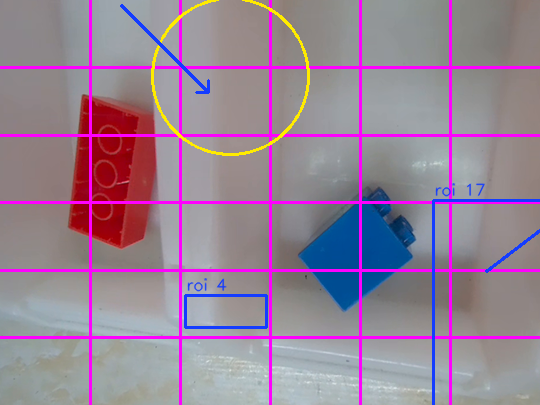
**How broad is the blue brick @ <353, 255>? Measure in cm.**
3.8

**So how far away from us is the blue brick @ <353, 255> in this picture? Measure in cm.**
16.7

